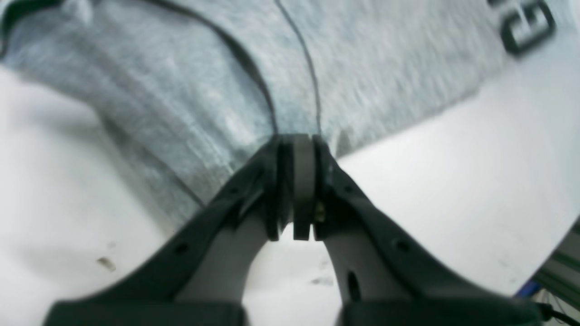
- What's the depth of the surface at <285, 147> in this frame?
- Estimated at 10.2 centimeters.
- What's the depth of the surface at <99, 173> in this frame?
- Estimated at 13.6 centimeters.
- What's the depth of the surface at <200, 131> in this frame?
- Estimated at 12.7 centimeters.
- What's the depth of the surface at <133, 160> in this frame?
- Estimated at 13.4 centimeters.
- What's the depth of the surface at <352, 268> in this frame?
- Estimated at 7.8 centimeters.
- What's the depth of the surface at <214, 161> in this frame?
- Estimated at 12.5 centimeters.
